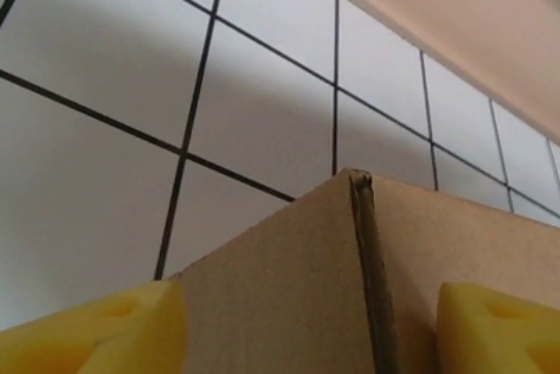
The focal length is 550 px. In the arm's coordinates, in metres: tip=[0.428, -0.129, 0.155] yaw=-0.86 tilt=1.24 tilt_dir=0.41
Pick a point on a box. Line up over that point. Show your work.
Box: at (313, 307)
Going straight down, the gripper lands at: (308, 309)
Error right in the picture ≈ 0.005 m
Error up in the picture ≈ 0.002 m
Picture right, in the arm's axes = (cos(yaw), sin(yaw)) = (cos(-0.86), sin(-0.86)) = (0.652, -0.758)
Picture up, in the arm's axes = (-sin(yaw), cos(yaw)) = (0.758, 0.652)
Move = error right × picture right + error up × picture up = 0.005 × (0.652, -0.758) + 0.002 × (0.758, 0.652) = (0.005, -0.002) m
Target = tip + move = (0.428, -0.129) + (0.005, -0.002) = (0.433, -0.131) m
Distance to move = √(0.005² + (-0.002)²) = 0.005 m
Lined up to begin with (within 0.02 m)? 0.005 < 0.02, so yes
